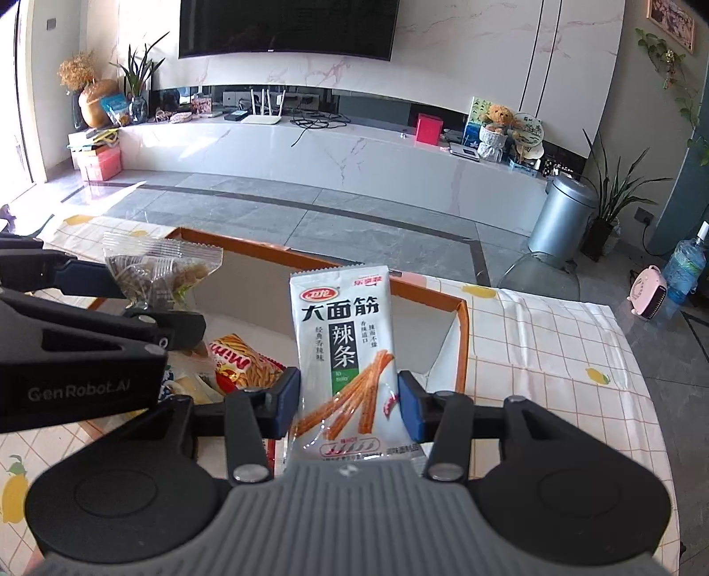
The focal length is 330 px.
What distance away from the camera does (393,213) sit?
145.5 centimetres

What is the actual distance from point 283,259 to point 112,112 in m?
2.07

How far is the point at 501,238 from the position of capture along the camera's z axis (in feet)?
4.72

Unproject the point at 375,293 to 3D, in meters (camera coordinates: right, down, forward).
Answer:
(0.011, -0.003, 0.160)

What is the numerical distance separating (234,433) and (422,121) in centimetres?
163.9

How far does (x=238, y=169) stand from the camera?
1554mm

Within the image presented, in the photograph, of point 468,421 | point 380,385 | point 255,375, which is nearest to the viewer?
point 468,421

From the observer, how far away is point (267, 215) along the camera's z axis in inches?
52.50

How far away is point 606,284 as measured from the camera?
1311 millimetres

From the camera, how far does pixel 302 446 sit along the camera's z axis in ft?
0.40

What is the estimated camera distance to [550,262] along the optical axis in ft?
4.18

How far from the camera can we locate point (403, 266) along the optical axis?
3.855ft

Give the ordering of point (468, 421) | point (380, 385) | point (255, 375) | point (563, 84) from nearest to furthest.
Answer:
point (468, 421), point (380, 385), point (255, 375), point (563, 84)

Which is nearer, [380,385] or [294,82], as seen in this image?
[380,385]

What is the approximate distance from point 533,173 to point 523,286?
651 millimetres

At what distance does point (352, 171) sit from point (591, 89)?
136.2 centimetres

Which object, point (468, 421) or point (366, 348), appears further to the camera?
point (366, 348)

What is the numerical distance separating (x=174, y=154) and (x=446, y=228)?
4.889ft

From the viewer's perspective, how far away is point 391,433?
12.1 cm

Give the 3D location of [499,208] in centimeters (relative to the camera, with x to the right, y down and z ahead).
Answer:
(71.1, -43.2, 145.2)

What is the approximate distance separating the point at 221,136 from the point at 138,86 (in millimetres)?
750

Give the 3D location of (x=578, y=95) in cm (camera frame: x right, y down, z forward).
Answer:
(115.0, -103.1, 115.0)

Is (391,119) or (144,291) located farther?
(391,119)
